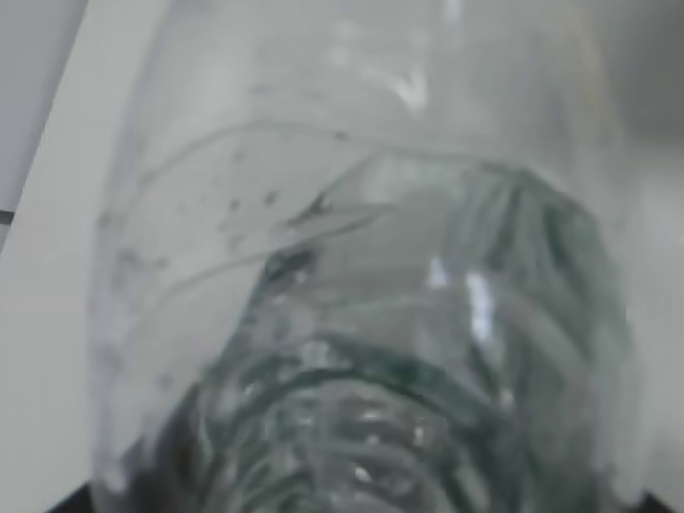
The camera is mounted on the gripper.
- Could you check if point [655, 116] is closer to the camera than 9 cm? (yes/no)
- No
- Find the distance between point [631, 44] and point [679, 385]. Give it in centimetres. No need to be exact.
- About 10 cm.
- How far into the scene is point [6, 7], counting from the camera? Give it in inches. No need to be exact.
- Estimated at 14 in.
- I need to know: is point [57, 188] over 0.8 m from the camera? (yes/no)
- No
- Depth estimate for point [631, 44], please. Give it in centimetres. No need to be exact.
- Looks like 21 cm.
